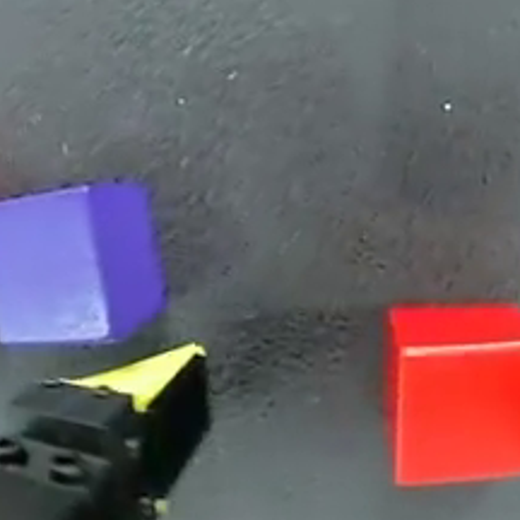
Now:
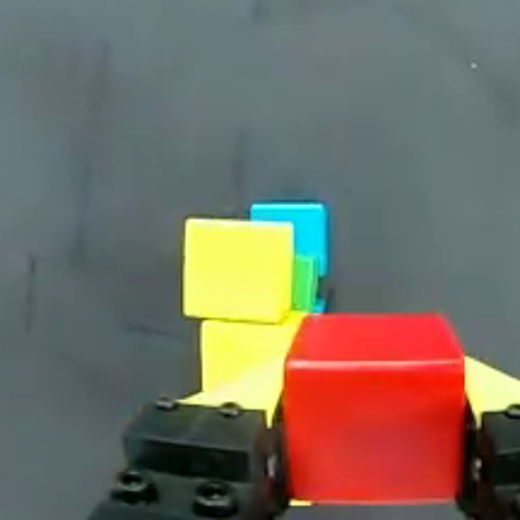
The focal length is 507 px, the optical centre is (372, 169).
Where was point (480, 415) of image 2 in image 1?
on the gripper
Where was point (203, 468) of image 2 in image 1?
on the gripper
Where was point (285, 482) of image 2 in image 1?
on the gripper
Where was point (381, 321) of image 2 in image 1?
moved
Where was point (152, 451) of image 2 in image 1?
on the gripper
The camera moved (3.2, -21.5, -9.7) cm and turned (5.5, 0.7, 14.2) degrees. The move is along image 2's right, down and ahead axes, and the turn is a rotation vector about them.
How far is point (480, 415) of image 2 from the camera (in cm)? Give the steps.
In image 1: it moves with the camera, so can't triangulate
Estimated depth: about 7.8 cm
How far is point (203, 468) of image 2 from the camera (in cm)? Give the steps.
In image 1: it moves with the camera, so can't triangulate
Estimated depth: about 6.5 cm
